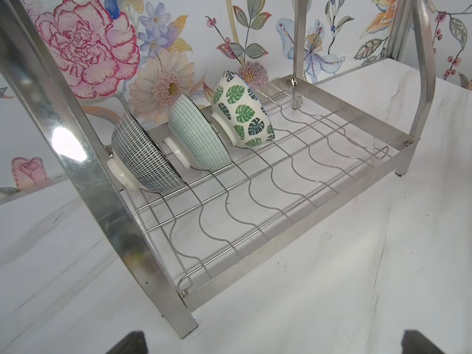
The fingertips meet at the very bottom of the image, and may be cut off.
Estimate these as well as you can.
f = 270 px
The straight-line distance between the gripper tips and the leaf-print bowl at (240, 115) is 31.8 centimetres.
